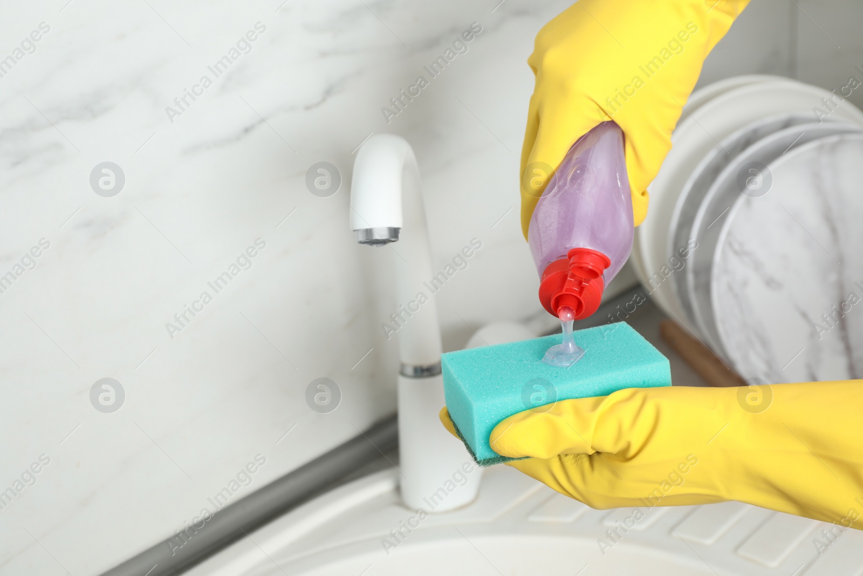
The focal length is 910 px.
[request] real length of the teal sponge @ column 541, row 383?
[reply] Approx. 9.9 centimeters.
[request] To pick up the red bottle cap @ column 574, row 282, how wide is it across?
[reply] Approx. 2.7 centimeters.
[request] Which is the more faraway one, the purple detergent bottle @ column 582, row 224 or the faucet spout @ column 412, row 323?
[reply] The faucet spout.
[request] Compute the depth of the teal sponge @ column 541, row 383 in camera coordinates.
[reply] Approx. 40.4 centimeters.
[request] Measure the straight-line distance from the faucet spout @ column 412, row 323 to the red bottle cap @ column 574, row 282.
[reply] Approx. 13.8 centimeters.
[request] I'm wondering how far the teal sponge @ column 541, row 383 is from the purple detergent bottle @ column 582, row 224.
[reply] Approx. 7.5 centimeters.
